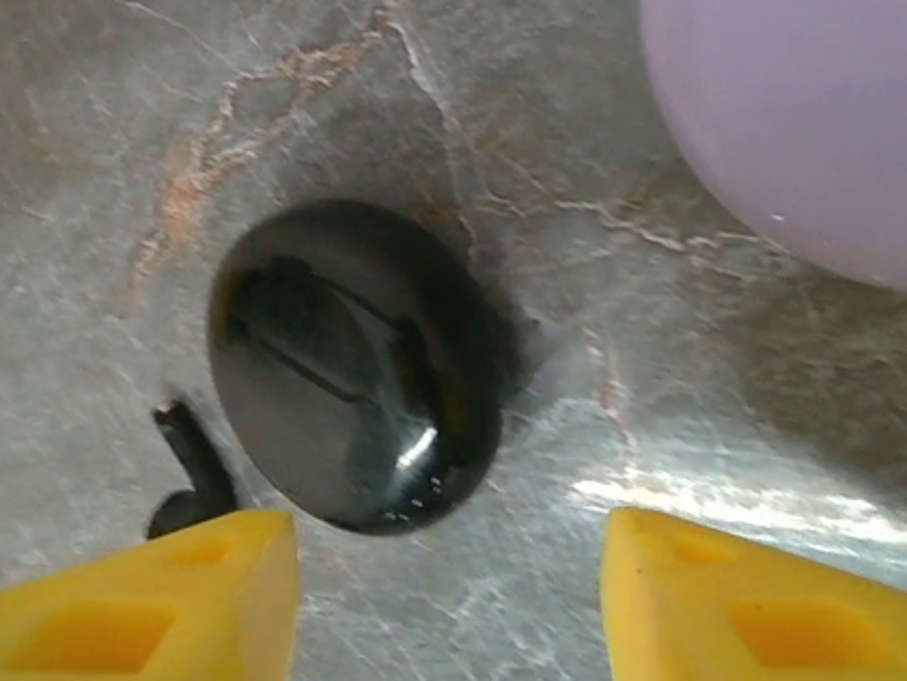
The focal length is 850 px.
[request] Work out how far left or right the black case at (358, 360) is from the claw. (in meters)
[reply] Left: 0.011 m
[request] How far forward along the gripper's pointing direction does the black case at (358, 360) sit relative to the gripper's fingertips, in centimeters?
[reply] Around 2.0 cm
